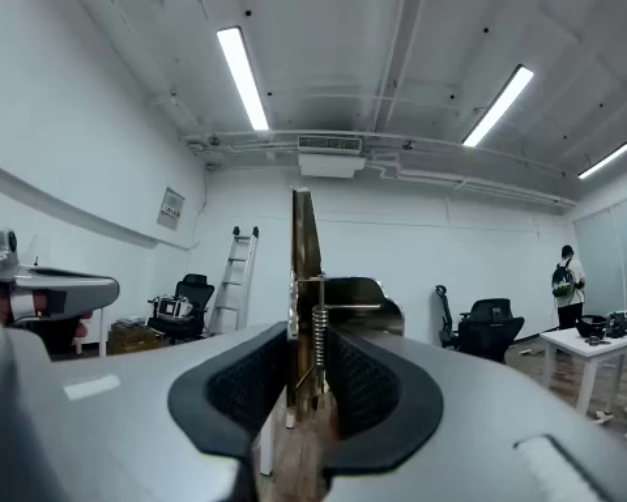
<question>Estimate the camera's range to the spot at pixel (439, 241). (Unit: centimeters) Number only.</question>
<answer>1369.3</answer>
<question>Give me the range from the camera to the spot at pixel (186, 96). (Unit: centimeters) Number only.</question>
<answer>833.4</answer>
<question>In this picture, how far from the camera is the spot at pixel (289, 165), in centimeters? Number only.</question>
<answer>1457.7</answer>
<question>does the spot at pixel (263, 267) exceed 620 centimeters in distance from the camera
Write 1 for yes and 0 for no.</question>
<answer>1</answer>
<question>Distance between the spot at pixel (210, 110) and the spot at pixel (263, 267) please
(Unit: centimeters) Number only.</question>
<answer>1103.1</answer>
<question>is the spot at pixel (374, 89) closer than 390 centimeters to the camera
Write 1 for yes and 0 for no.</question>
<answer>0</answer>
